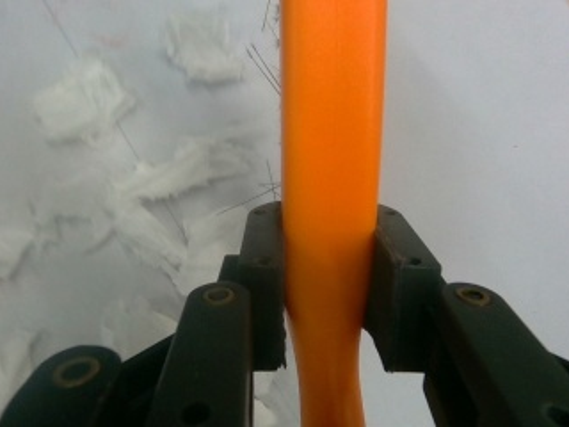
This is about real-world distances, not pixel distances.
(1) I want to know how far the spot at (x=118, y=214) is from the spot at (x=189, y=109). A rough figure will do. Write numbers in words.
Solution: three inches
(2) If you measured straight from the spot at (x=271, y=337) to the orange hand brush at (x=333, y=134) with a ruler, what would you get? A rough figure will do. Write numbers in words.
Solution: two inches
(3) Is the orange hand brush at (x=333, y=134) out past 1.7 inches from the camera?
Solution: yes
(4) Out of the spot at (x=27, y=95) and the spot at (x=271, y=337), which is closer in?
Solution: the spot at (x=271, y=337)
